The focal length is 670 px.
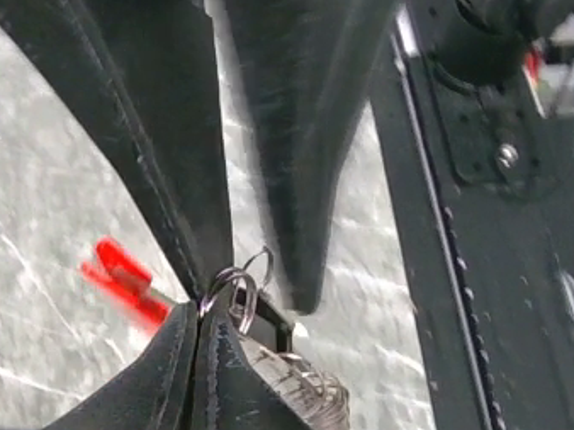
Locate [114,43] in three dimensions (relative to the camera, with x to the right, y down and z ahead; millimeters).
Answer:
(-29, -29, 113)

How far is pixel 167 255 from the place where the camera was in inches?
5.39

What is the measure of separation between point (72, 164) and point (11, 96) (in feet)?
0.27

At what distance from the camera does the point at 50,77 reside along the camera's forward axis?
112 mm

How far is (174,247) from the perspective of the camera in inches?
5.29

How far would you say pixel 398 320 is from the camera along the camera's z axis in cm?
42.3

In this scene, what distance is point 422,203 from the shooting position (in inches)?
18.34

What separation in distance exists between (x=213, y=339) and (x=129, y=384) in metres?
0.03

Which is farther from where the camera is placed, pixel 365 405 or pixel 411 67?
pixel 411 67

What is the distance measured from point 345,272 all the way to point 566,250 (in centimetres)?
14.5

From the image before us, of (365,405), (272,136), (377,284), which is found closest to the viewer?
(272,136)

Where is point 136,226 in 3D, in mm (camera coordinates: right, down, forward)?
(-102, 8, 444)

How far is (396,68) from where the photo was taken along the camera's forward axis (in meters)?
0.52

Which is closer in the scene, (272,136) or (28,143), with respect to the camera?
(272,136)

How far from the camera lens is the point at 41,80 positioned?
1.627 feet

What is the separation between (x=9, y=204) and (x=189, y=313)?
1.166ft

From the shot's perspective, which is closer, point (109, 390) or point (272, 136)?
point (109, 390)

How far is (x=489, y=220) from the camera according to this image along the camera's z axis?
1.497 ft

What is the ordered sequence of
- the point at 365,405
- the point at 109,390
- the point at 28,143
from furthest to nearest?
1. the point at 28,143
2. the point at 365,405
3. the point at 109,390

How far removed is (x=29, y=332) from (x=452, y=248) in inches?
11.01

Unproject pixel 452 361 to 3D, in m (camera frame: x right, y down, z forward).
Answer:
(0.102, 0.090, 0.416)

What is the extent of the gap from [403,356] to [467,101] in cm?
19.6

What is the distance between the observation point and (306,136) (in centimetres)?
11.5
